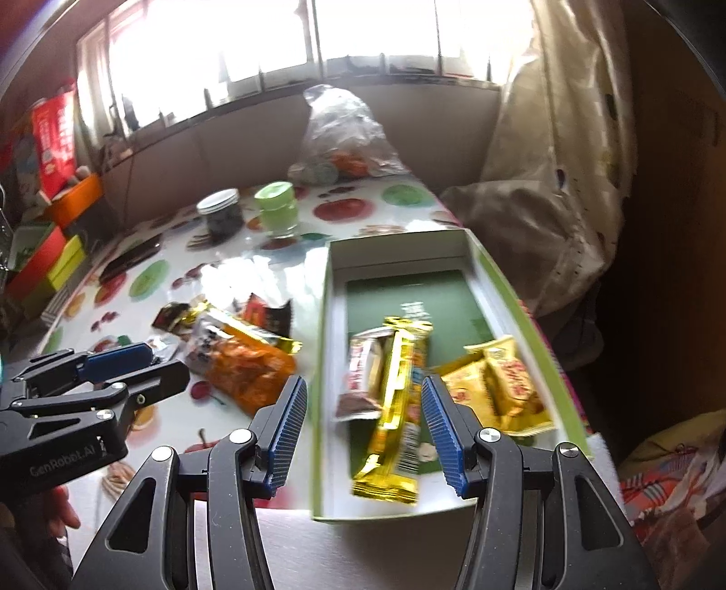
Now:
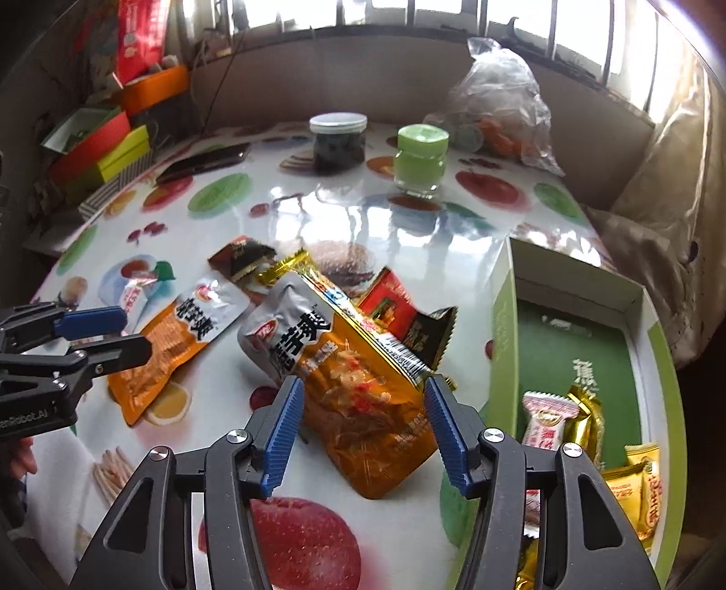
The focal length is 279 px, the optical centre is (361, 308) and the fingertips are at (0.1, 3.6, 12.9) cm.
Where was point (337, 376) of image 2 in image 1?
[228, 353]
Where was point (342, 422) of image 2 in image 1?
[236, 378]
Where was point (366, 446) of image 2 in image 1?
[253, 387]
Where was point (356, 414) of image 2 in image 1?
[241, 369]
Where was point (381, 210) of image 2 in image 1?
[257, 257]
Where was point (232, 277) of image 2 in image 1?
[168, 328]
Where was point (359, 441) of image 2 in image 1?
[249, 386]
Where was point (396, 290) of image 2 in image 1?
[257, 302]
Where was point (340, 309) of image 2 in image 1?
[228, 321]
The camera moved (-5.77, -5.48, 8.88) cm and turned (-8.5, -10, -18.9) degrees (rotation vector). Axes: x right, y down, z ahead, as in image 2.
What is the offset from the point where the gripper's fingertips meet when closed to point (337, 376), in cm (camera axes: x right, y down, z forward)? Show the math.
In image 1: (228, 353)
Lens distortion: small
Corrected for the turn = (228, 353) rotated by (8.5, 10, 18.9) degrees = (283, 276)
Disparity in y = 276 − 376 = -100 px
Pixels from centre = 276 − 308 = -32 px
Depth = (focal length × move down − pixels from centre × move ahead) / disparity = (279 × (-5.48) − (-32) × 8.88) / (-100) = (-1528.92 − (-284.16)) / (-100) = -1244.76 / (-100) = 12.4 cm
Right of the camera = (x − centre x) × depth / focal length = (337 − 361) × 12.4 / 279 = -1.1 cm
Down from the camera = (y − centre y) × depth / focal length = (376 − 308) × 12.4 / 279 = 3.0 cm
Offset = (right, down, depth) − fingertips = (-1.1, 3.0, 12.4) − (0.1, 3.6, 12.9) = (-1.2, -0.6, -0.5) cm
Between the fingers? yes
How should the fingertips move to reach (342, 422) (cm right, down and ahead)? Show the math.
In image 1: (236, 378)
Lens distortion: small
Corrected for the turn = (236, 378) rotated by (8.5, 10, 18.9) degrees = (284, 300)
Disparity in y = 300 − 422 = -122 px
Pixels from centre = 300 − 308 = -8 px
Depth = (focal length × move down − pixels from centre × move ahead) / disparity = (279 × (-5.48) − (-8) × 8.88) / (-122) = (-1528.92 − (-71.04)) / (-122) = -1457.88 / (-122) = 11.9 cm
Right of the camera ≈ -0.9 cm
Down from the camera ≈ 5.2 cm
Offset = (right, down, depth) − fingertips = (-0.9, 5.2, 11.9) − (0.1, 3.6, 12.9) = (-1.0, 1.6, -1.0) cm
Between the fingers? maybe
